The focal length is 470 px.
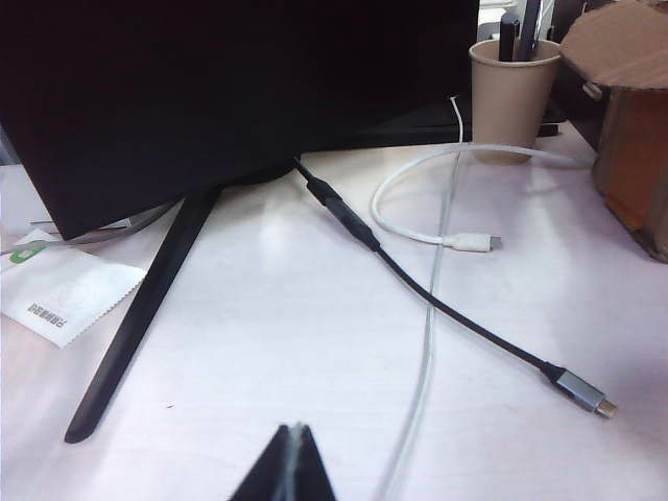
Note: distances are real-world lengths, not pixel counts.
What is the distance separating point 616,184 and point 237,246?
0.280 meters

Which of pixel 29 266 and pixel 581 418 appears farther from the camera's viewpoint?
pixel 29 266

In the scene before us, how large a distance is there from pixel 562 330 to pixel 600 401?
51mm

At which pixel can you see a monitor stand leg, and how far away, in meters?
[146, 303], 0.306 meters

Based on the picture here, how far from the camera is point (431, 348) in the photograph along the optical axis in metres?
0.268

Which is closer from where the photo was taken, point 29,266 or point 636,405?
point 636,405

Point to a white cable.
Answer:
(469,242)

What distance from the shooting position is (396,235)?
0.357 metres

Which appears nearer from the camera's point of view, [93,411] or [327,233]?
[93,411]

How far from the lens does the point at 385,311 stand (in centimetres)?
29.4

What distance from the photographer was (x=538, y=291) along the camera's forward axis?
29.8cm

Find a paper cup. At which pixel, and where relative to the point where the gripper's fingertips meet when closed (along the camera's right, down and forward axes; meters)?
(508,95), offset (0.145, -0.166, 0.294)

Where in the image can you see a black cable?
(459, 317)

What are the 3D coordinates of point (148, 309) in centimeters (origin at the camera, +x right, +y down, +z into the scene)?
(-12.4, 3.7, 30.4)

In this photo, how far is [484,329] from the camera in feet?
0.891

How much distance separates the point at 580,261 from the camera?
1.043 ft

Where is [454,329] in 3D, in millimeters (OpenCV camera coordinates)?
(66, 46, 278)

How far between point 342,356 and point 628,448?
0.468ft

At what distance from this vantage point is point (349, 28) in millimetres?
343

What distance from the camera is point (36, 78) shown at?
24.8 cm

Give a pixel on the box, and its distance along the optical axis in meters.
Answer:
(633, 125), 0.308 meters

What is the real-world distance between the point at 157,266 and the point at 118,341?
0.068 meters
